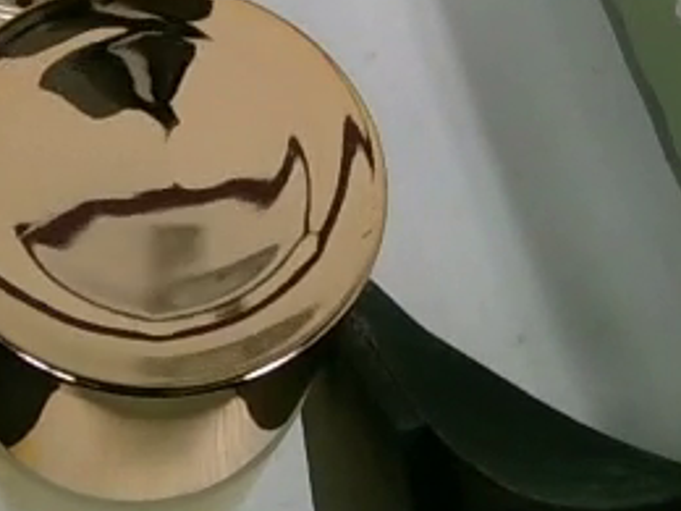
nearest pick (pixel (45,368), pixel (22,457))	Pixel (45,368)
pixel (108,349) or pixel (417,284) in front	Pixel (108,349)
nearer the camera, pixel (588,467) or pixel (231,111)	Pixel (588,467)
